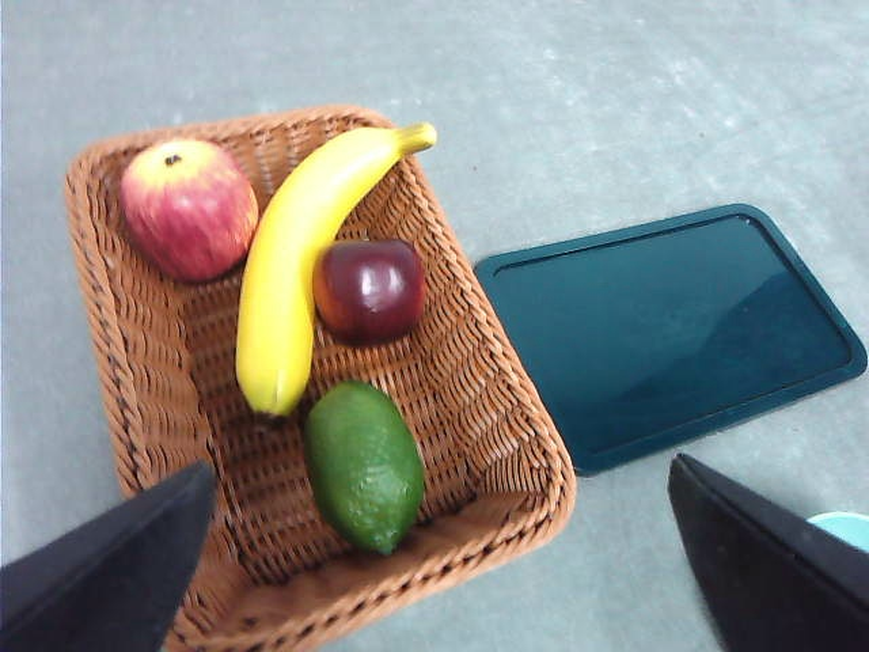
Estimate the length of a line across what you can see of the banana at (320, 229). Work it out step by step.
True span ≈ 17.1 cm
Opposite edges: (239, 384), (375, 127)
Span in pixels = sqrt((375 - 239)^2 + (384 - 127)^2) = 291 px
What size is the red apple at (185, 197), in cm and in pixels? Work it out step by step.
True span ≈ 7.5 cm
Opposite edges: (164, 143), (216, 275)
Span in pixels = sqrt((216 - 164)^2 + (275 - 143)^2) = 142 px
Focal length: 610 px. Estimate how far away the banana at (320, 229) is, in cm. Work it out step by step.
Distance from the camera = focal length * true span / span in pixels = 610 * 17.1 / 291 = 35.8 cm
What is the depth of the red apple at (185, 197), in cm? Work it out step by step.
Distance from the camera = focal length * true span / span in pixels = 610 * 7.5 / 142 = 32.2 cm
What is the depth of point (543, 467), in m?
0.302
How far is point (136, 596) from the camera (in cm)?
9.7
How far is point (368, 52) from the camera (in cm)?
52.9
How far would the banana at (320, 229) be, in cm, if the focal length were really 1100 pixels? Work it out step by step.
Distance from the camera = focal length * true span / span in pixels = 1100 * 17.1 / 291 = 64.6 cm
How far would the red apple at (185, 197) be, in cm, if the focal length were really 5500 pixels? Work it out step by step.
Distance from the camera = focal length * true span / span in pixels = 5500 * 7.5 / 142 = 290.5 cm
